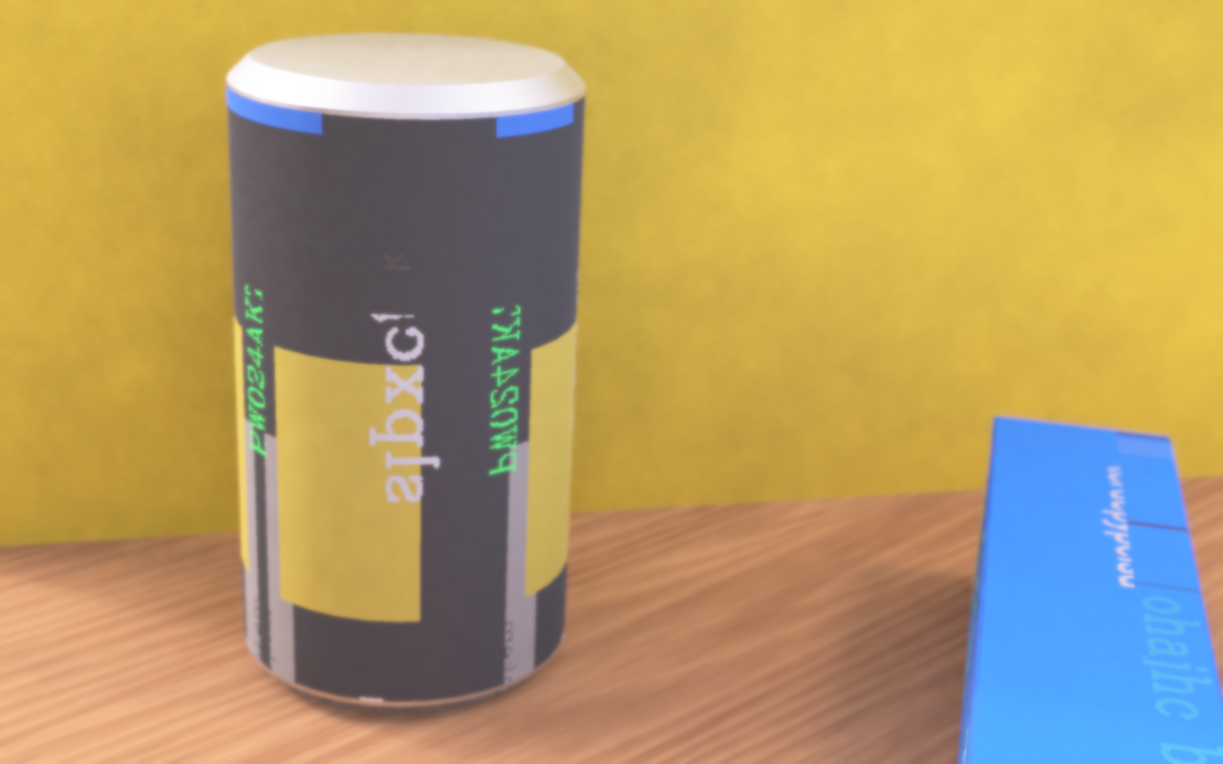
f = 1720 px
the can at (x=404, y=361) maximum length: 132 mm
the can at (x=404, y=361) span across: 64 mm
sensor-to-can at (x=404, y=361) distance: 305 mm
